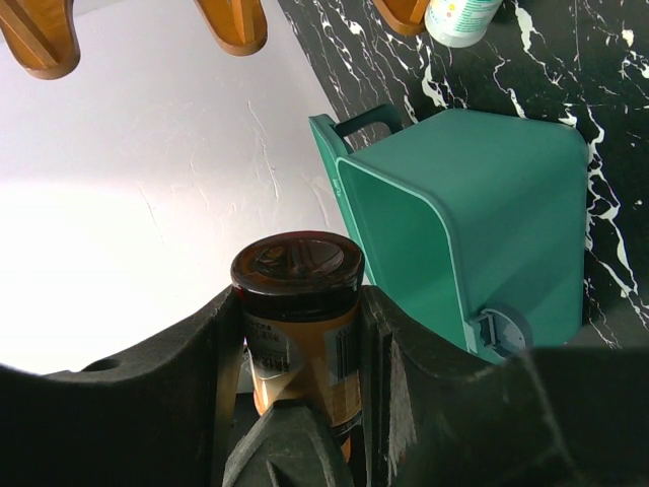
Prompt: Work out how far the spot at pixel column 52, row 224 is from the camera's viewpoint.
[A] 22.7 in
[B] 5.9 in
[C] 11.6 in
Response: A

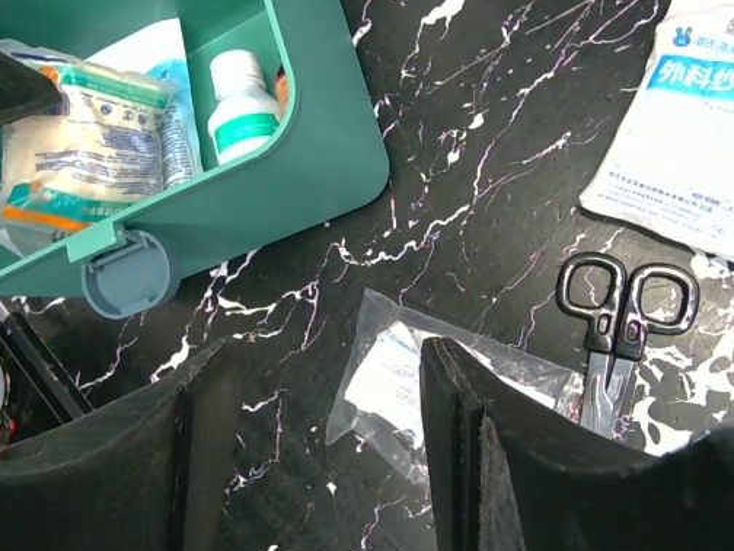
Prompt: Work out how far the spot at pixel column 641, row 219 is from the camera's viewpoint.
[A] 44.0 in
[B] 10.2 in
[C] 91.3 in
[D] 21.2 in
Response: B

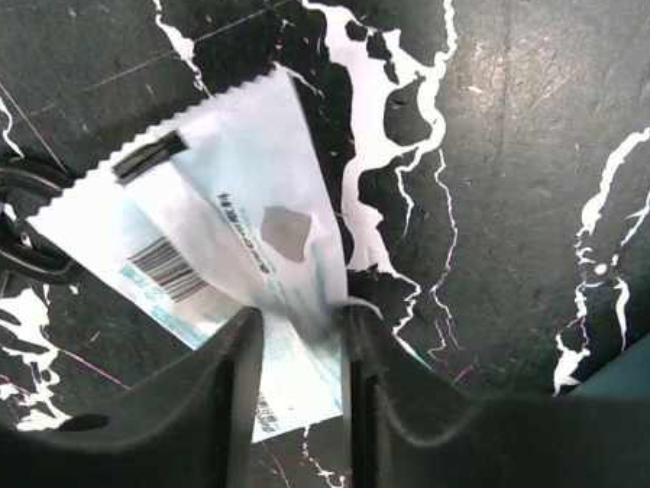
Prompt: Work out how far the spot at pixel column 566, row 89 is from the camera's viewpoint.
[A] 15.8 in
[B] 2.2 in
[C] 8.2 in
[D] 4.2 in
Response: D

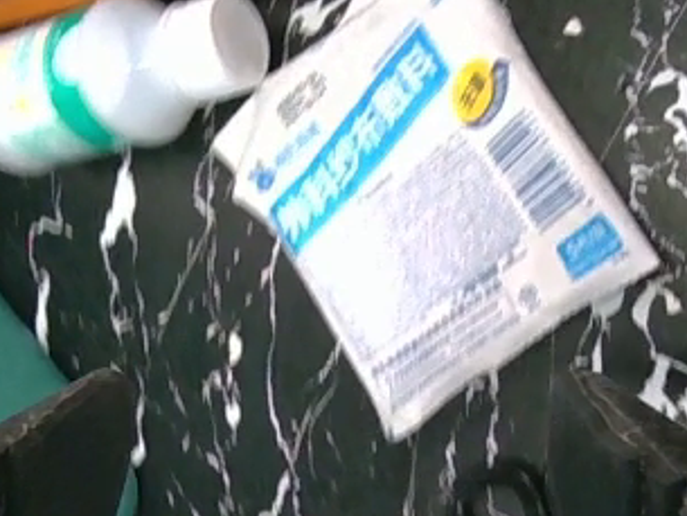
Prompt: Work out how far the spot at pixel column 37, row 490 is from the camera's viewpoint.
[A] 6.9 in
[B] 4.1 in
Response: B

